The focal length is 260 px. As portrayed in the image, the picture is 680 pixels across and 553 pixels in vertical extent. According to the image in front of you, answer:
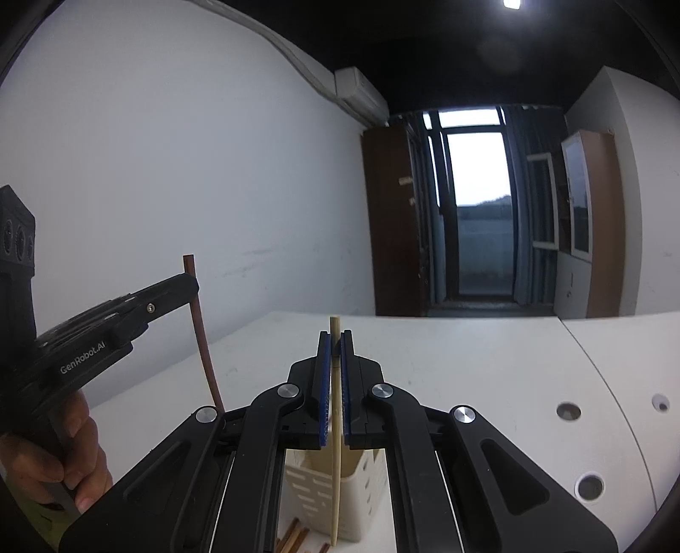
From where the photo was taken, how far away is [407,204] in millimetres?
2051

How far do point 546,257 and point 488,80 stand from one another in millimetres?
1941

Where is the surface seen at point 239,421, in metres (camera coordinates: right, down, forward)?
(-0.032, 0.045, 0.070)

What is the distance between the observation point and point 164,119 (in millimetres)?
624

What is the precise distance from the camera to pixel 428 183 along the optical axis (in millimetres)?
2707

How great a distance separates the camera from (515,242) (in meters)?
2.503

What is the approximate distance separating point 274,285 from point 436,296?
2302 mm

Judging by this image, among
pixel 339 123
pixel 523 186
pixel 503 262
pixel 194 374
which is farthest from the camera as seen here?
pixel 503 262

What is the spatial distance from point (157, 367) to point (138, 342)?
4.32 inches

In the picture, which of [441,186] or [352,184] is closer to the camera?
[352,184]

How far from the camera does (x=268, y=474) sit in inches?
1.90

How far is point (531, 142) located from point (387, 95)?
1.672 m

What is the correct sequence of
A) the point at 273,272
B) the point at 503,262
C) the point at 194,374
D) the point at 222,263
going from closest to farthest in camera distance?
the point at 194,374 → the point at 222,263 → the point at 273,272 → the point at 503,262

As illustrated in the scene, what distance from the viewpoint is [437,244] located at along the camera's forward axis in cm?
288.1

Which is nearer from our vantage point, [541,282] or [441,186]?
[541,282]

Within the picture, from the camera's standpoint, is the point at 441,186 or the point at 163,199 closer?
the point at 163,199

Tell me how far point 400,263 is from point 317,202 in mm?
1001

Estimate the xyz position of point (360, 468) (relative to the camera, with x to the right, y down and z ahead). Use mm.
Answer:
(18, 162, 182)

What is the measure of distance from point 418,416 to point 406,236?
2165 mm

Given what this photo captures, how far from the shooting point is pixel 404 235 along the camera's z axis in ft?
6.985

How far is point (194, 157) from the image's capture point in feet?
2.536

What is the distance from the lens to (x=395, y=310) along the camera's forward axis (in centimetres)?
231.3

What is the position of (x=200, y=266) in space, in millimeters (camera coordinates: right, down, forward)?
(-500, -48, 844)
